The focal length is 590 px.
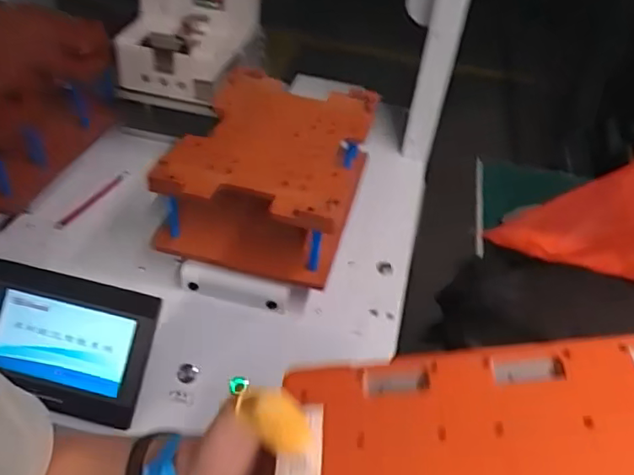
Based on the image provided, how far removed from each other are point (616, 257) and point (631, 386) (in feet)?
1.320

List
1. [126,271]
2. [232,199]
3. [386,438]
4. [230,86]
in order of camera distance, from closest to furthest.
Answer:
[386,438], [232,199], [126,271], [230,86]

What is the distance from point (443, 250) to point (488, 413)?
99.3 cm

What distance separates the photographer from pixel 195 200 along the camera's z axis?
0.590 metres

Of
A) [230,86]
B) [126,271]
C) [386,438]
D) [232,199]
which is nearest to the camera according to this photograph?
[386,438]

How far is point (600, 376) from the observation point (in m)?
0.258

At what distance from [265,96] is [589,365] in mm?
567

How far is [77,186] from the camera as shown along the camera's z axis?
738 millimetres

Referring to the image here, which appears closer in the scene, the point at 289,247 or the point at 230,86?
the point at 289,247

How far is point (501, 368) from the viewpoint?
28.0 centimetres

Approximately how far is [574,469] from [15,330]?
0.605 m

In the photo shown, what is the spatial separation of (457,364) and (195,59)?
0.592 metres

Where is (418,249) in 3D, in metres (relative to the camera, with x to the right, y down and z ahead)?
(0.215, 0.026, 1.255)

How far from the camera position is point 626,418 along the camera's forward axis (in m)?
0.244

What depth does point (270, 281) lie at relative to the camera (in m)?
0.634

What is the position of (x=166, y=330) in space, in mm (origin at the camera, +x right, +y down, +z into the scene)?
(-172, 106, 678)

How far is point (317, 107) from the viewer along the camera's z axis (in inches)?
28.49

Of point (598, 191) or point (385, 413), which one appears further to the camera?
point (598, 191)

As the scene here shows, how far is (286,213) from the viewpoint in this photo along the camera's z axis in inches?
22.46

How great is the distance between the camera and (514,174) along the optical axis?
2.777ft

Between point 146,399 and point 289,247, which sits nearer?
point 289,247

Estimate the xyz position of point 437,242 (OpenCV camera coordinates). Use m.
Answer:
(0.252, 0.010, 1.234)

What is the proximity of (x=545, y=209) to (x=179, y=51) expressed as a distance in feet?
1.549
